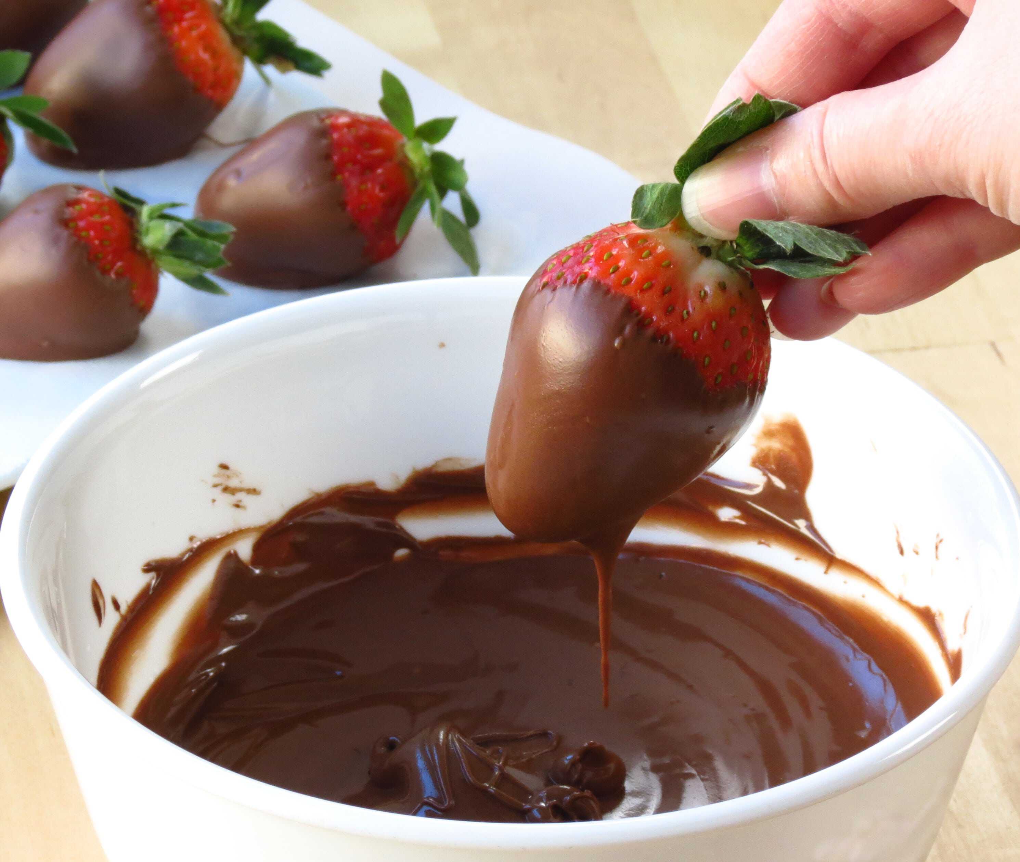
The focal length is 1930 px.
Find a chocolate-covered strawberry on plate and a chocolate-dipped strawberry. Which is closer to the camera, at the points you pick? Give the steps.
Chocolate-covered strawberry on plate: at (337, 194), depth: about 37.3 cm
Chocolate-dipped strawberry: at (641, 361), depth: about 23.8 cm
Compare the depths: 23.8 < 37.3
Answer: chocolate-dipped strawberry
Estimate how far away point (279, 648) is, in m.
0.304
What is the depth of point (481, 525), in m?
0.327
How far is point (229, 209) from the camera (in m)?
0.378
